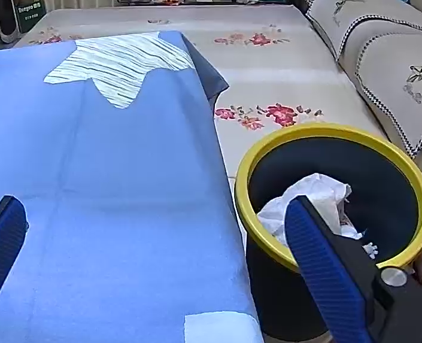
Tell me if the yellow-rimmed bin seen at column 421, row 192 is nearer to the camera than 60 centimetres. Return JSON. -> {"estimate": true}
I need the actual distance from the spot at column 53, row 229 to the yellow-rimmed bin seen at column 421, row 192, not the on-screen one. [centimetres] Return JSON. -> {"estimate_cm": 39.8}
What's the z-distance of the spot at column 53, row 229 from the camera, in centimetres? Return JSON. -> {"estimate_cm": 29.2}
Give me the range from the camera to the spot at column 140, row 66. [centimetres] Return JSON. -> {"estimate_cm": 49.0}
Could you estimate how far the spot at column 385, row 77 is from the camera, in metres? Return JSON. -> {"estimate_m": 1.183}
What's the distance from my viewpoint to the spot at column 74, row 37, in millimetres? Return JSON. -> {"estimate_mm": 1963}
